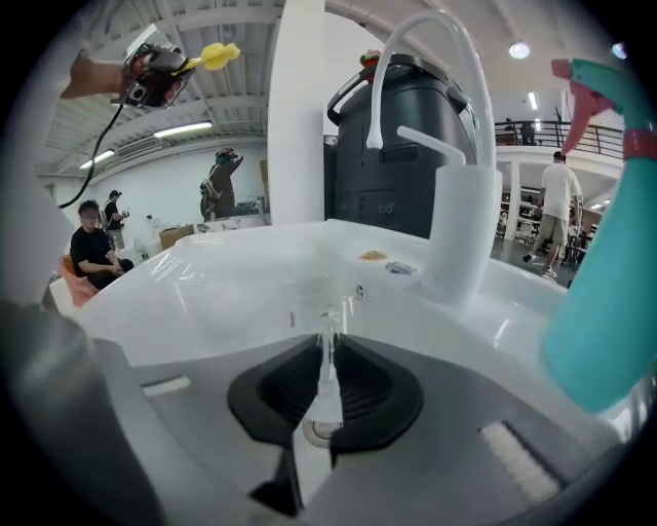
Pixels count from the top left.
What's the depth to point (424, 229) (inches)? 15.0
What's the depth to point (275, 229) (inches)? 17.8
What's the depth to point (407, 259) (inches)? 8.5
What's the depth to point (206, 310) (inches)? 8.2
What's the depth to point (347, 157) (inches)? 22.4
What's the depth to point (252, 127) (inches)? 104.2
